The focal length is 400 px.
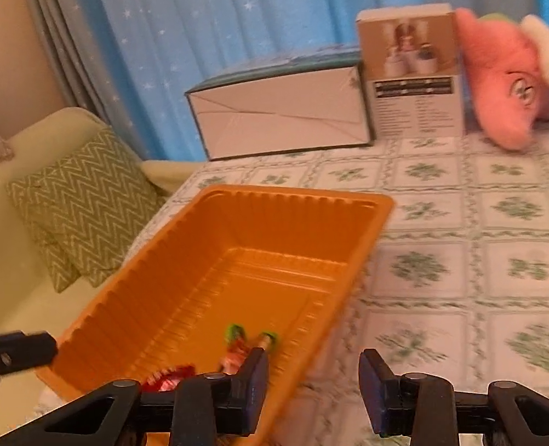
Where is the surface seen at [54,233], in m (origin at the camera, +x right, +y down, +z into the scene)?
(-0.650, 0.017, 1.085)

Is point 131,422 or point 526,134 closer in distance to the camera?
point 131,422

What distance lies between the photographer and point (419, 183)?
45.7 cm

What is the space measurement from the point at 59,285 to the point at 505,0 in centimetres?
131.6

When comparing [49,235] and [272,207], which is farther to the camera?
[49,235]

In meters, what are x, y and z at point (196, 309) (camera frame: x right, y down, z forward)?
(-0.076, 0.082, 0.385)

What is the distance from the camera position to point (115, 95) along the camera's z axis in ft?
4.313

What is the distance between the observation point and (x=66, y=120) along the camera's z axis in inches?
49.14

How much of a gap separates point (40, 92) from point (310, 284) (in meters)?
1.499

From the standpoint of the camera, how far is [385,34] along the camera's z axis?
1.614 feet

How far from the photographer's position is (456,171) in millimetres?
456

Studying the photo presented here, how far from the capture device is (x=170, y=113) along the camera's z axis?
1.285 metres

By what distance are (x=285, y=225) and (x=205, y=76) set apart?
85.5 cm

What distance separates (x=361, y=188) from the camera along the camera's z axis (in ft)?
1.565

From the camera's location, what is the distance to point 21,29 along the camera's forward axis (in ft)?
4.068

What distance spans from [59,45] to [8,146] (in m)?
0.449

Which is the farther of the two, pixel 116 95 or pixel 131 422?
pixel 116 95

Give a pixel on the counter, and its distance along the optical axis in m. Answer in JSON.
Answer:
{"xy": [506, 187], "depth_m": 0.403}

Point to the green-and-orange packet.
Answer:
(245, 347)
